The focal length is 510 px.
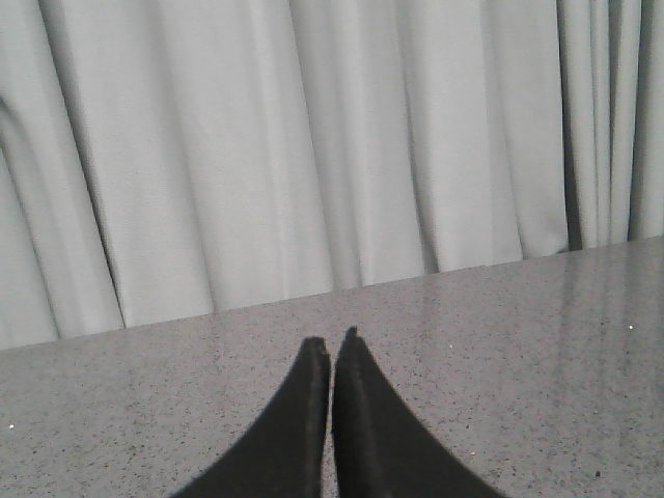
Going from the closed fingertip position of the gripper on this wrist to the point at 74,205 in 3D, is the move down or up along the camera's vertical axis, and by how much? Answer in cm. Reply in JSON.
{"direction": "up", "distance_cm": 5.8}

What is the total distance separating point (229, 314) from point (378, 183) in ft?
0.82

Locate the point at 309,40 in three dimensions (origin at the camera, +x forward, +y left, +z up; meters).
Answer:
(0.631, 0.029, 0.230)

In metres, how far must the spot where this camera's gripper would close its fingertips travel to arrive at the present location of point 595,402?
0.38

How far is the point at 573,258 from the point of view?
729 millimetres

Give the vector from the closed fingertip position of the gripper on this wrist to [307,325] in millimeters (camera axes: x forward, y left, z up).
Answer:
(472, 29, -79)

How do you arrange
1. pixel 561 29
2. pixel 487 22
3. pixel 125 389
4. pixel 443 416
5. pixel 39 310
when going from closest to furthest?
pixel 443 416, pixel 125 389, pixel 39 310, pixel 487 22, pixel 561 29

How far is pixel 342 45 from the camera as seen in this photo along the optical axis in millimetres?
625

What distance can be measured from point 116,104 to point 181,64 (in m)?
0.09

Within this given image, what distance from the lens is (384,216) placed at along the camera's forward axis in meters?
0.68

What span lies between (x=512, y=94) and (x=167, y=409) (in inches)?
23.51

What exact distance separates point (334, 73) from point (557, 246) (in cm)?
44.8

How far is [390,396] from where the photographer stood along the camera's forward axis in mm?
87

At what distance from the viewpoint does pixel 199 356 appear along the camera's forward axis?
21.16 inches

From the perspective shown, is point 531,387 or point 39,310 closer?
point 531,387

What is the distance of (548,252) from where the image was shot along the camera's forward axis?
80.7 cm

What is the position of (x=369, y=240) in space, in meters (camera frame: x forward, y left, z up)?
(0.682, -0.049, -0.016)

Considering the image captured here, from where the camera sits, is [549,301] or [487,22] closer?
[549,301]

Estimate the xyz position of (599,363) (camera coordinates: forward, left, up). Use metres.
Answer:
(0.464, -0.239, -0.122)

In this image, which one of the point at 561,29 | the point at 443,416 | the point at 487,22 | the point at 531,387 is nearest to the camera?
the point at 443,416

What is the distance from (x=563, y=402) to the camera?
1.360 feet

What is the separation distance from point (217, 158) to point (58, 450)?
14.09 inches

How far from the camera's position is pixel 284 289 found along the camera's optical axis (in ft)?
2.19

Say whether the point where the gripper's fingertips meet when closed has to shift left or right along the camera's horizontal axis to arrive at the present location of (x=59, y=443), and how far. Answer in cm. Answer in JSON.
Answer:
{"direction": "left", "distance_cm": 21.9}

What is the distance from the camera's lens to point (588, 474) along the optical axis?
338mm

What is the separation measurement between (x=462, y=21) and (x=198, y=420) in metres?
0.55

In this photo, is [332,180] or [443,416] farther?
[332,180]
